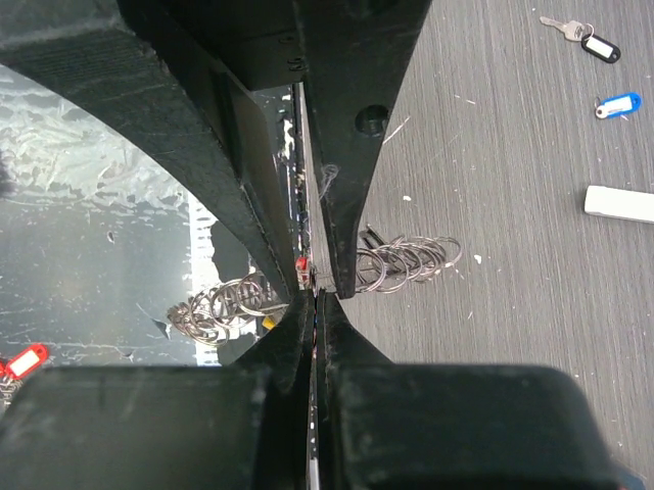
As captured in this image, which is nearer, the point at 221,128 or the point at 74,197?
the point at 221,128

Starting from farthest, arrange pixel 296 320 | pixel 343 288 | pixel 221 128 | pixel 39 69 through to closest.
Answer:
1. pixel 343 288
2. pixel 296 320
3. pixel 221 128
4. pixel 39 69

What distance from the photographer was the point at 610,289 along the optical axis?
45.3 centimetres

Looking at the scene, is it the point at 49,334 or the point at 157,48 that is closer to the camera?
the point at 157,48

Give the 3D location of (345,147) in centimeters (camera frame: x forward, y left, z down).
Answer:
(9.3, -0.6, -2.4)

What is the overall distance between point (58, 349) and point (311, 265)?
30.5 cm

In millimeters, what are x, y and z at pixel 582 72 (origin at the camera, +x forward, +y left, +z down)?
(469, -309, -209)

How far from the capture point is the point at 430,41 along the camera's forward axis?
1.559 feet

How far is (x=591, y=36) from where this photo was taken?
0.467 metres

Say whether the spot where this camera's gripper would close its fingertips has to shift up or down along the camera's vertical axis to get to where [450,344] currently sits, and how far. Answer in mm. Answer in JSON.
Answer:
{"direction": "down", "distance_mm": 89}

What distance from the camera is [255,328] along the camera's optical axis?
0.456 m

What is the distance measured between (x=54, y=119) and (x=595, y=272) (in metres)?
0.658

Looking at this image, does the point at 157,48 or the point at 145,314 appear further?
the point at 145,314

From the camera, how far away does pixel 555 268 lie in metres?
0.455

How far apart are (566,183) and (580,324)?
162 mm

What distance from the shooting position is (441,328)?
0.454 metres

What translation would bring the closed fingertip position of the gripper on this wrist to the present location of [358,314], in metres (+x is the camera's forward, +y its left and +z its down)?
(0.307, -0.044, 0.056)

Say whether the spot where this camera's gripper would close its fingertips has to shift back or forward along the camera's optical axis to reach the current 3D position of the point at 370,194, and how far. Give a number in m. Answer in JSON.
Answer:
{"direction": "forward", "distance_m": 0.316}

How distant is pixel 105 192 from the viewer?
1.535 ft

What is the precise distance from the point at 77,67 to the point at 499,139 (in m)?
0.484

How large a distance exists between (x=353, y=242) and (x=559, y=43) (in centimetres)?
50.5

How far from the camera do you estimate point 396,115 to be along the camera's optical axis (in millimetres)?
470

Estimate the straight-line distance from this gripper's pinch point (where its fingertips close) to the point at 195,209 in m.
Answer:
0.353

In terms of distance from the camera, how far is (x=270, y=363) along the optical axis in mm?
80

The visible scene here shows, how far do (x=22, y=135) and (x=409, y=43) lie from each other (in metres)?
0.560

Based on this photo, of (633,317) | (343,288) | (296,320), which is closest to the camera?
(296,320)

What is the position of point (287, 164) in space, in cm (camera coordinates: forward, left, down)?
(46.9, 3.9, -9.9)
